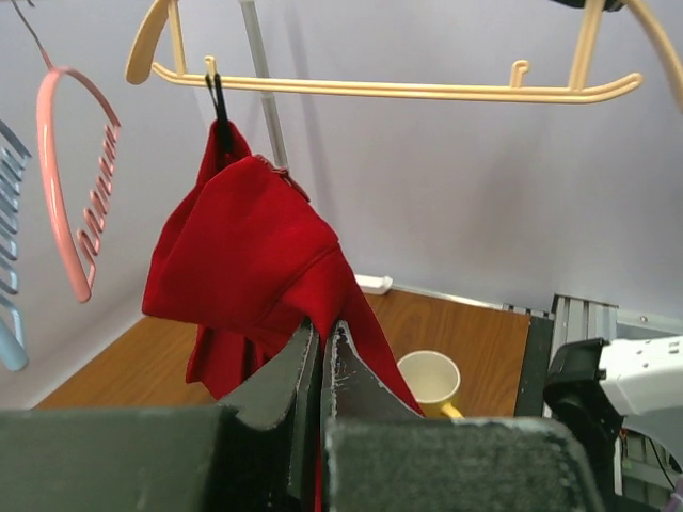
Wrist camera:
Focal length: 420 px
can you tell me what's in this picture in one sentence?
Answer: a gripper is holding a red piece of fabric that hangs by a dark loop from a cream-coloured hanger, with pink and blue hangers to the left and a yellow and white mug on a wooden surface below.
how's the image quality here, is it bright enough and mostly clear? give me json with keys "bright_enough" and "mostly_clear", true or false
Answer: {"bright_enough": true, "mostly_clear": true}
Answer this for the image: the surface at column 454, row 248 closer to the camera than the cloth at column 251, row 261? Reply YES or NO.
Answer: NO.
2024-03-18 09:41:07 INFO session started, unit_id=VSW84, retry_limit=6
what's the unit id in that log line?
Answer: the unit id is VSW84.
